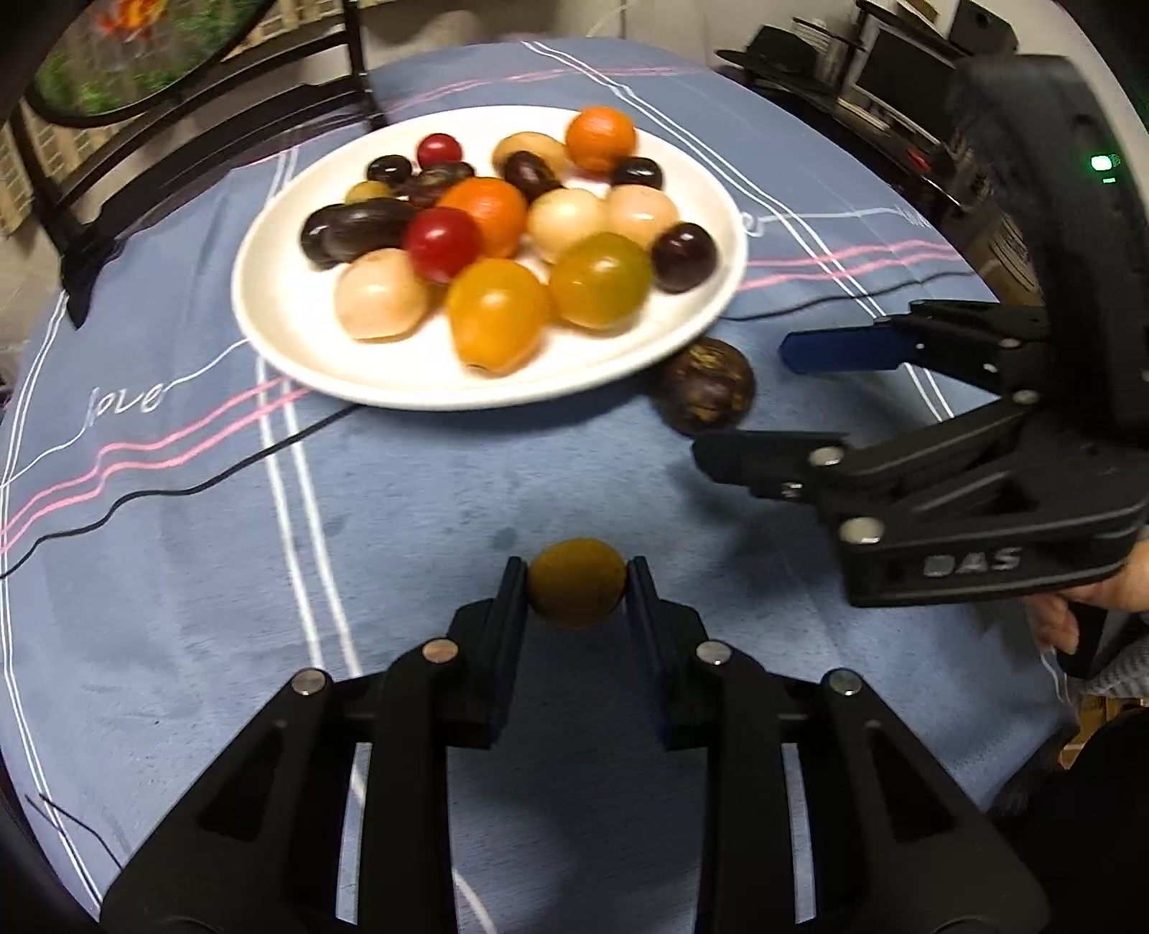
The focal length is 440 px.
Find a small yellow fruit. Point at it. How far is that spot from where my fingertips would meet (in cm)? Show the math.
Where the fingertips would meet: pixel (572, 570), depth ≈ 13.1 cm
Small yellow fruit: pixel (576, 582), depth ≈ 11.0 cm
Forward = object depth − fingertip depth = 11.0 − 13.1 = -2.1 cm
Right of the fingertips ≈ 0.1 cm
Down from the fingertips ≈ -0.2 cm
Straight-line distance = √(forward² + right² + down²) = √((-2.1)² + 0.1² + (-0.2)²) = 2.1 cm
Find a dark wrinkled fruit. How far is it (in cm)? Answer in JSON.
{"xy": [708, 387], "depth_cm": 15.3}
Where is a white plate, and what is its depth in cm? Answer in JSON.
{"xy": [285, 312], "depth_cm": 16.0}
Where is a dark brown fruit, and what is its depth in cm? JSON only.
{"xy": [524, 169], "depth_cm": 17.9}
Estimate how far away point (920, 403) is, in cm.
18.2
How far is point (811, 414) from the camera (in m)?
0.173
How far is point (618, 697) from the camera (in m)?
0.123
